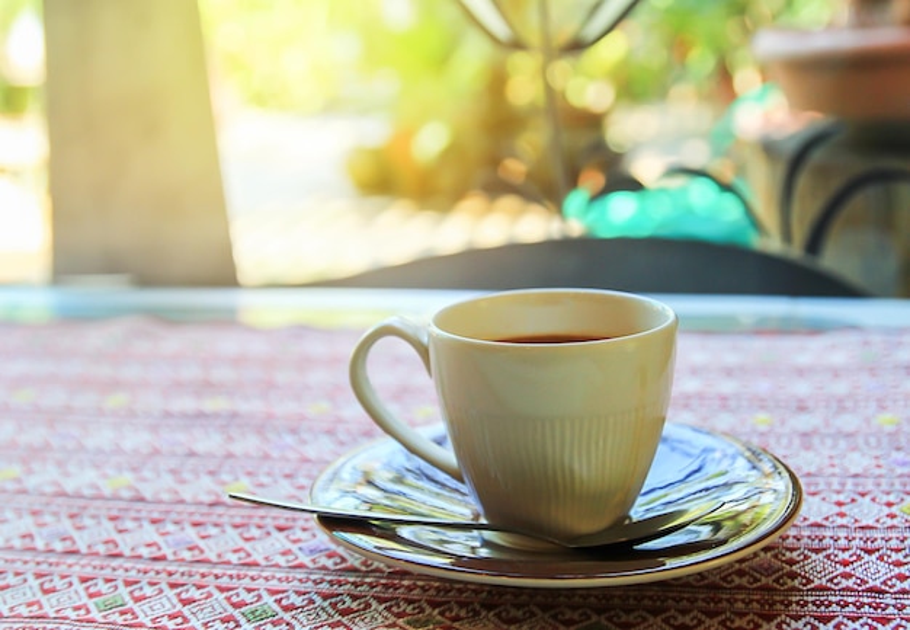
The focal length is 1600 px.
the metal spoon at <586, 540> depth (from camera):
19 inches
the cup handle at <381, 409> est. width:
1 inch
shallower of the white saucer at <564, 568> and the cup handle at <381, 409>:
the white saucer
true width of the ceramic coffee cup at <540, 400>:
3 inches
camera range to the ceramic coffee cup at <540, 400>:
19 inches
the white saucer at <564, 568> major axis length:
6 inches
